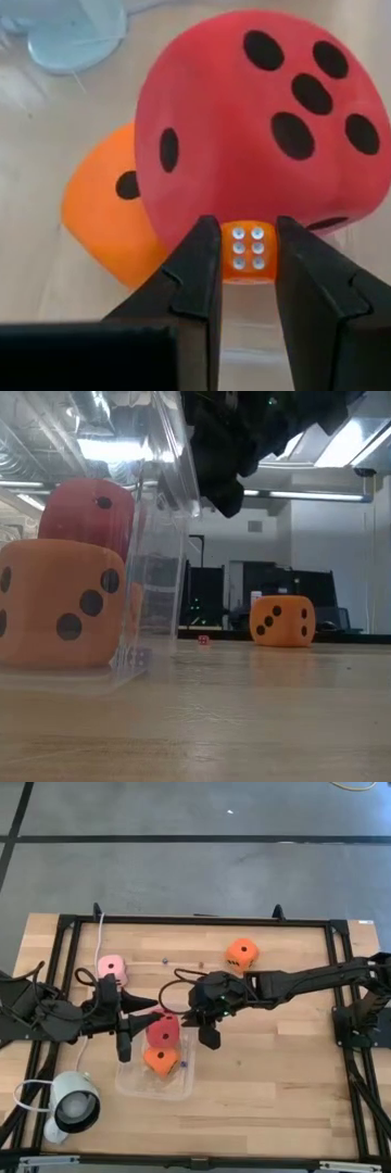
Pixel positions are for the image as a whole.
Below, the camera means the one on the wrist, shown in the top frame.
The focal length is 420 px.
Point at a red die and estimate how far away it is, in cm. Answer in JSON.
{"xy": [264, 128], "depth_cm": 13.2}
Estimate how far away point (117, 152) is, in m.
0.227
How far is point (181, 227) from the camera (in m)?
0.155
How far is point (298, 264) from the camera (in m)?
0.080
